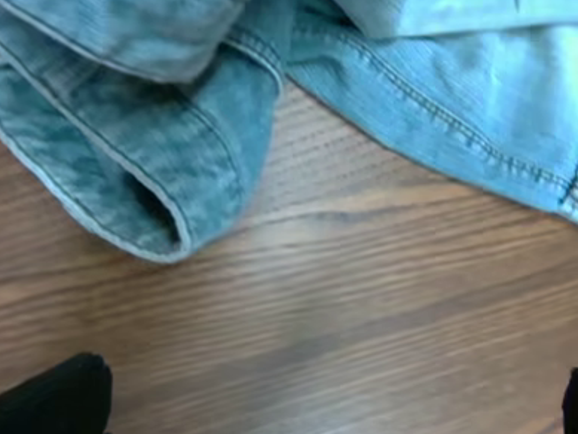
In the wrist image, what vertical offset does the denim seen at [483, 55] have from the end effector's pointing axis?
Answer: 29 mm up
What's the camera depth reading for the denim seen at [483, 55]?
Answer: 285 mm
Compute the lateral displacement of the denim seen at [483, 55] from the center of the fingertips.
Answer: 84 mm to the right
